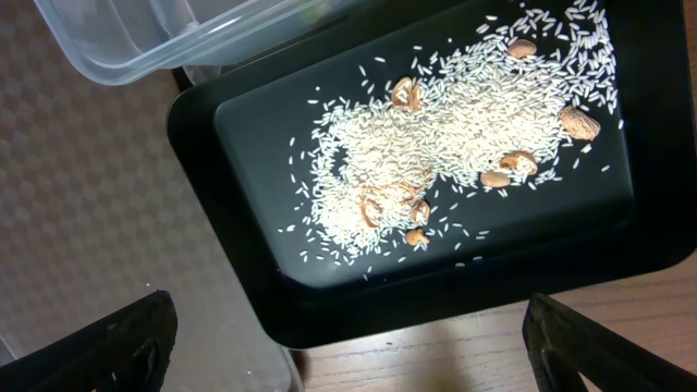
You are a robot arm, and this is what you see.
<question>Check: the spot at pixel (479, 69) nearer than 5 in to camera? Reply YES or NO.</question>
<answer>NO</answer>
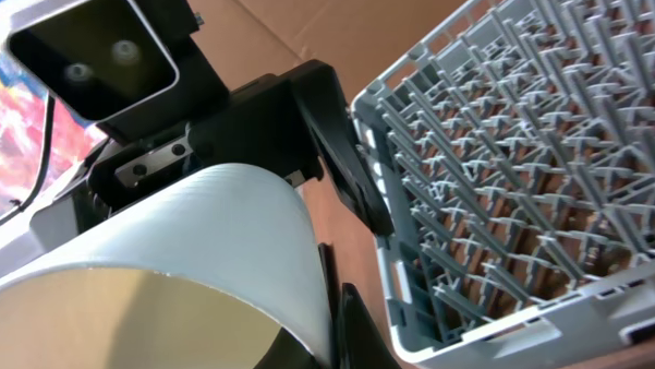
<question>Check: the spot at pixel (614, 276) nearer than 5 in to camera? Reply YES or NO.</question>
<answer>NO</answer>
